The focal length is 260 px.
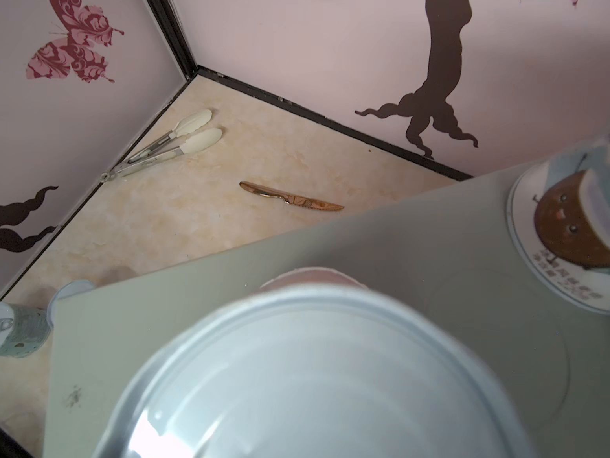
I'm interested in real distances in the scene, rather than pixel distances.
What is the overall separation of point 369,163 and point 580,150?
469mm

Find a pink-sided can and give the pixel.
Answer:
(314,384)

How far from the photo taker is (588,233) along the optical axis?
0.305 feet

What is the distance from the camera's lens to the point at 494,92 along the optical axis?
41.8cm

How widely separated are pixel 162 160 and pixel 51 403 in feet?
1.760

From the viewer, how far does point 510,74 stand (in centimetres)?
38.6

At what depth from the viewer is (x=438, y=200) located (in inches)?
5.35

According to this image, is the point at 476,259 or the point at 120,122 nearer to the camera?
the point at 476,259

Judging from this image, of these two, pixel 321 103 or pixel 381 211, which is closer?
pixel 381 211

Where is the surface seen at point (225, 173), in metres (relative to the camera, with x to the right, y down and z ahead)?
(-0.168, -0.111, 0.559)

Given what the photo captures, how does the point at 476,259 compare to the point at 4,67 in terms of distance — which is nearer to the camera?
the point at 476,259

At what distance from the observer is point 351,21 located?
1.412ft

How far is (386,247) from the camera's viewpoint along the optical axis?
0.419ft

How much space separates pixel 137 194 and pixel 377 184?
491 mm

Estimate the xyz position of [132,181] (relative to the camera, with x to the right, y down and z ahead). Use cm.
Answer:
(-36.0, -9.4, 56.1)

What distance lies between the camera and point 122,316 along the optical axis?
0.123 meters

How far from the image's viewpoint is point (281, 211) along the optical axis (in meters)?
0.523

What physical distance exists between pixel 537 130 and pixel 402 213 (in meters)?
0.479

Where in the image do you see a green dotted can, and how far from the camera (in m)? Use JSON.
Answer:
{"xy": [4, 335], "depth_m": 0.410}
